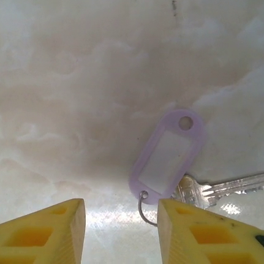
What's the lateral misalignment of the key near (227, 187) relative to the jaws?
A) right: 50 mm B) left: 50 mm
A) right: 50 mm
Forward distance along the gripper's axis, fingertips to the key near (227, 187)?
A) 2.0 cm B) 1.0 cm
A) 2.0 cm
